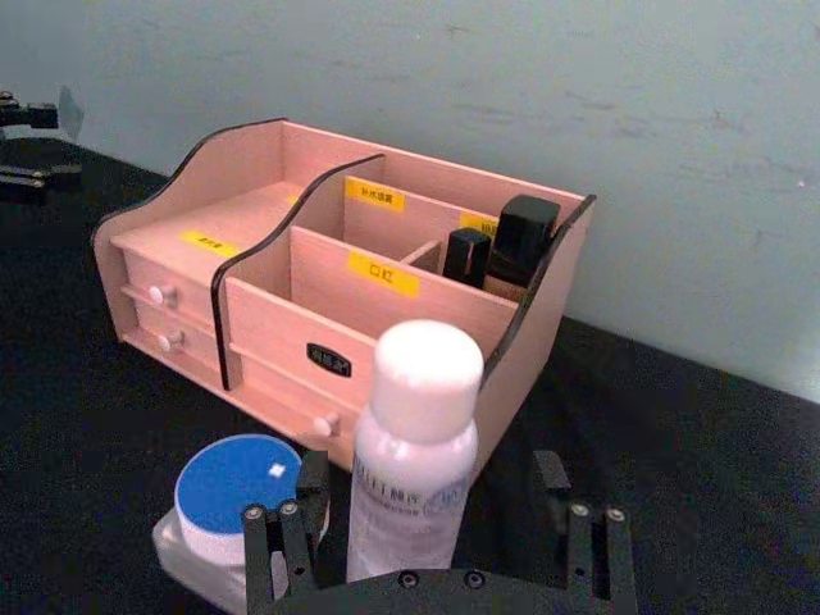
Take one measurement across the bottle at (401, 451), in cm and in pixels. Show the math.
Actual size ≈ 4.2 cm
Endpoints: (353, 448), (476, 456)
Size in pixels = √((476 − 353)² + (456 − 448)²) = 123 px
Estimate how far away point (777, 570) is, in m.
0.267
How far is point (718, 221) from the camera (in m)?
0.386
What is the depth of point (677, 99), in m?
0.367
